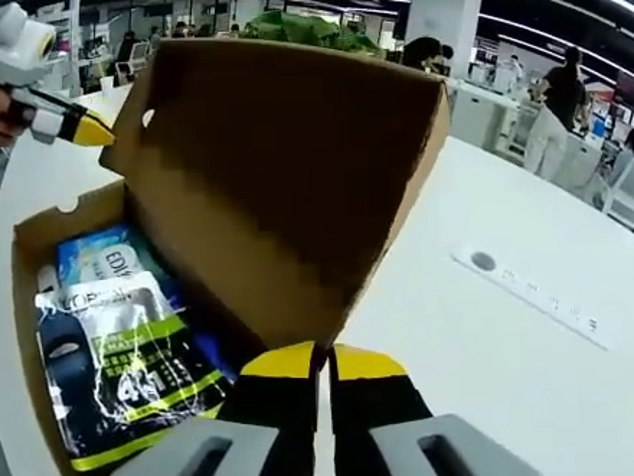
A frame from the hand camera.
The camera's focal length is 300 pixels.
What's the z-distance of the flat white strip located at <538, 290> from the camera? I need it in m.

0.35 m

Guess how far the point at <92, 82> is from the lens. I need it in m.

3.46 m

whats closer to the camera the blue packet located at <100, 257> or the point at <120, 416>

the point at <120, 416>

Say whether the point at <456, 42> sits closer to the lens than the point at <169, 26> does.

yes

